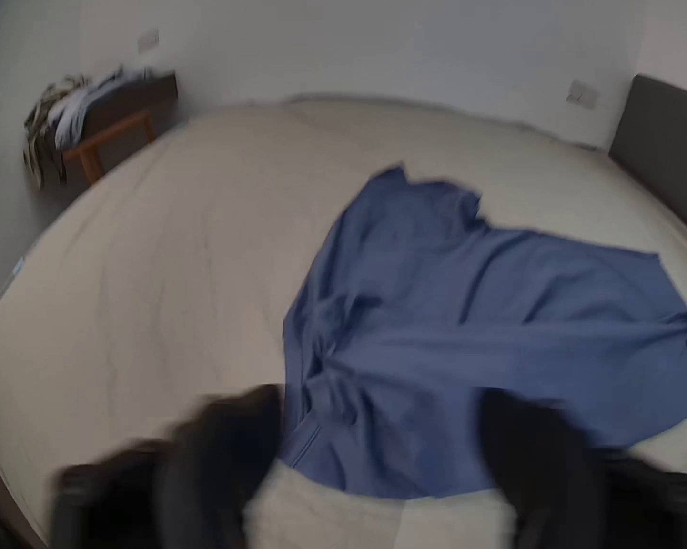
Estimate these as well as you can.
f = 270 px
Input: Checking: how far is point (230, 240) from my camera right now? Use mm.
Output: About 360mm
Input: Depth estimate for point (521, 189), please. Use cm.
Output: About 45.5cm
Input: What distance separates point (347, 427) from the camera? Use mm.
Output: About 185mm
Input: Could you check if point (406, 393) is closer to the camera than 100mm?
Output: No
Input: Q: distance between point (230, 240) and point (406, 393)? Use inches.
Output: About 11.7in
